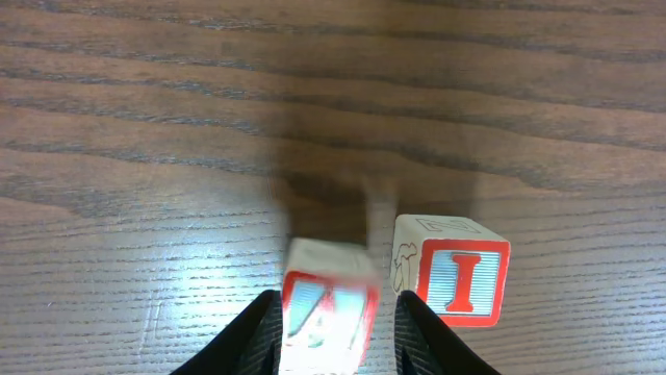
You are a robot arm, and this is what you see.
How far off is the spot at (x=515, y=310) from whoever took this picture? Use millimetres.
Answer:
Roughly 147 mm.
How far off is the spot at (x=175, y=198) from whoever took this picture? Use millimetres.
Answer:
Roughly 126 mm.
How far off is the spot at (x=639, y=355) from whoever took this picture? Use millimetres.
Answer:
Roughly 158 mm.
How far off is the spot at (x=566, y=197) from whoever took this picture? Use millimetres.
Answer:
Roughly 140 mm.
